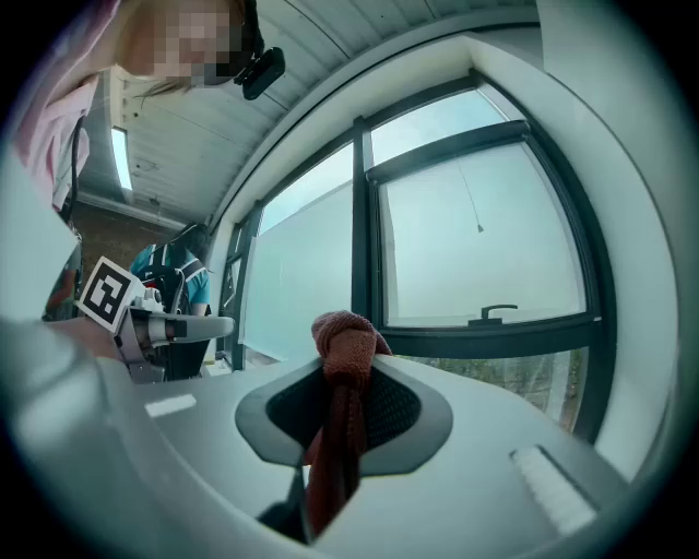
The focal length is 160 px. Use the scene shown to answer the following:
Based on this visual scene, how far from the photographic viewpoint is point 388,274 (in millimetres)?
761

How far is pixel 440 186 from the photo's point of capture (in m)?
0.683

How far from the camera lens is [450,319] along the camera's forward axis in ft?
1.902

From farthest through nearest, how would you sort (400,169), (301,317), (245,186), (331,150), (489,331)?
(245,186), (331,150), (301,317), (400,169), (489,331)

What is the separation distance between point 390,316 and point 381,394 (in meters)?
0.681

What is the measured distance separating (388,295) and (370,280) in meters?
0.110

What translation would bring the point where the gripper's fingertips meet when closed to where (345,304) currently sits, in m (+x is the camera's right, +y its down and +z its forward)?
(-0.013, 0.095, 0.729)

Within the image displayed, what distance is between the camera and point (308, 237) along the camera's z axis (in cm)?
110.1

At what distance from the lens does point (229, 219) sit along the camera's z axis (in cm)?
217.5

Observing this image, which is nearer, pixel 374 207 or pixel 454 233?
pixel 454 233

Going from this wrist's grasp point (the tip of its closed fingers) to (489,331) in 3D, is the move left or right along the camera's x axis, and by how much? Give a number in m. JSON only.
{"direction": "right", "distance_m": 0.480}

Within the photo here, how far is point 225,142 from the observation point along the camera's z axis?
1219 millimetres

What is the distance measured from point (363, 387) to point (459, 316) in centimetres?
65.4

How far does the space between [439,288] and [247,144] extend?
2.102 metres

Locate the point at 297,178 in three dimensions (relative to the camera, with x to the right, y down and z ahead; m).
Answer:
(-0.492, -0.918, 1.396)

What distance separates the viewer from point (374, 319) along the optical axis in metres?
0.696

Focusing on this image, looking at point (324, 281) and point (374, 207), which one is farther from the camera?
point (324, 281)

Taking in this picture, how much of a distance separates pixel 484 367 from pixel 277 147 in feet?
6.866

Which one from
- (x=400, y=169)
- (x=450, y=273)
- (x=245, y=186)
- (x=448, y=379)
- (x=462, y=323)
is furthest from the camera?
(x=245, y=186)

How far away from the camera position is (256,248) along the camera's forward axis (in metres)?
1.580

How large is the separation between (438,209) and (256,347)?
66.55 inches

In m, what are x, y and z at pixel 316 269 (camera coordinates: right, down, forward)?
(-0.206, -0.037, 1.002)

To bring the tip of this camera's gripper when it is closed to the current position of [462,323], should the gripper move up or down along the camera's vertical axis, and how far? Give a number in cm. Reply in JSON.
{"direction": "down", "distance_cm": 13.5}

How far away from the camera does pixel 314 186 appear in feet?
3.941

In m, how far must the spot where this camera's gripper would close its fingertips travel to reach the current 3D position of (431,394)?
0.067

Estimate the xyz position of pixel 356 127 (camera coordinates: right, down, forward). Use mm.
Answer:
(50, -1053, 939)

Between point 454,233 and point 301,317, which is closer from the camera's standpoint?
point 454,233
